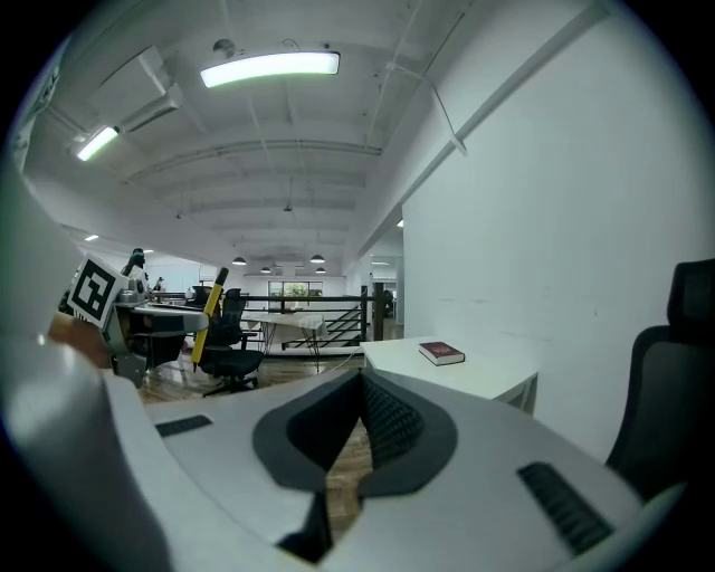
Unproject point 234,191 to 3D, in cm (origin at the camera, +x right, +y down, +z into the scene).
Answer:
(-350.2, -263.6, 369.3)

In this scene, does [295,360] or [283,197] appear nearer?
[295,360]

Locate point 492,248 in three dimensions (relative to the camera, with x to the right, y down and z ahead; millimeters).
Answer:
(715, -204, 767)

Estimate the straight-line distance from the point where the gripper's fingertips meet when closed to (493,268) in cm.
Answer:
98.8

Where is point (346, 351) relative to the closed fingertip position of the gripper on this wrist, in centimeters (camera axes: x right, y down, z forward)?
(-23.0, 113.3, 284.3)

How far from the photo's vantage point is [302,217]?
17.461ft

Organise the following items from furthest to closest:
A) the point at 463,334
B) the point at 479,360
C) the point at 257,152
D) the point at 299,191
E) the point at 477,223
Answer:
the point at 299,191, the point at 257,152, the point at 463,334, the point at 477,223, the point at 479,360

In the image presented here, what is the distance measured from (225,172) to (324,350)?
14.580 feet

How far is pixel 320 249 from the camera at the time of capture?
6.224m

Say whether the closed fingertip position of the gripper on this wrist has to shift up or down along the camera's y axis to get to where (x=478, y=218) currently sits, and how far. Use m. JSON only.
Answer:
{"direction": "up", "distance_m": 0.456}

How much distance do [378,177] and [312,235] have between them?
4.306 meters

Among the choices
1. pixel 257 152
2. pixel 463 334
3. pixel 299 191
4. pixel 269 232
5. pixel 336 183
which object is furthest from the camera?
pixel 269 232

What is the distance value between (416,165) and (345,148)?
163.9 cm

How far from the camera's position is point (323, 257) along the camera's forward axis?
6.238 m

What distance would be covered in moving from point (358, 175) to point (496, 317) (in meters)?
3.974

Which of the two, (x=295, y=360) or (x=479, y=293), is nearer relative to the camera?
(x=479, y=293)

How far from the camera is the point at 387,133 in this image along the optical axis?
2020mm

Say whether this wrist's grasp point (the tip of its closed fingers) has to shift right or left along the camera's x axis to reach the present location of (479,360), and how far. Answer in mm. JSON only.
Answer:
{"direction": "right", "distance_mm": 622}

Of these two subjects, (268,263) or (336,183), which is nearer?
(336,183)

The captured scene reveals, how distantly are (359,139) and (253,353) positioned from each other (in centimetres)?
331.5

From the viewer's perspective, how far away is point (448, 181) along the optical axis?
3.498 ft

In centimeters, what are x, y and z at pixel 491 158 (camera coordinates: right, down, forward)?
(74.2, -72.6, 67.1)

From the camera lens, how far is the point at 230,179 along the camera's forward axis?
2.980 metres

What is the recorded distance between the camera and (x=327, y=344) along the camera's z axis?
3.378 meters

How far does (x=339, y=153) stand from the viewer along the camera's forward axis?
2722 millimetres

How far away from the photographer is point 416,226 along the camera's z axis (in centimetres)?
157.8

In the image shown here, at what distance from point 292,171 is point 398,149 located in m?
2.540
